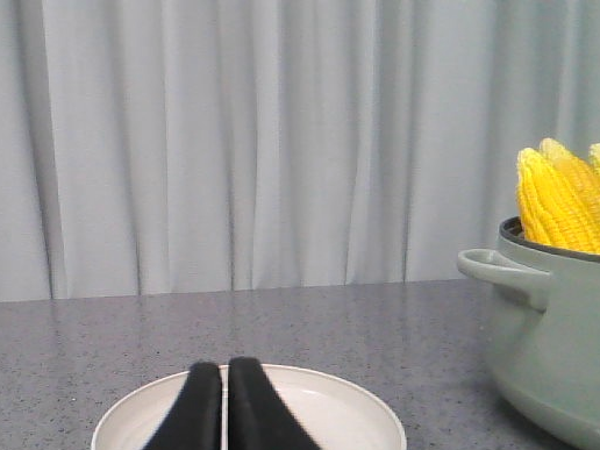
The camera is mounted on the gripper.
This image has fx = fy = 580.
> how much do we shift the wrist sideways to center the fingers on the corn at pixel (562, 200)
24.6 centimeters right.
> Could you estimate how far the beige plate at pixel (351, 426) is from the fingertips of the gripper?
29.7 centimeters.
> What's the forward offset of the corn at pixel (562, 200) from the fingertips along the tool axis?
29.4 centimeters.
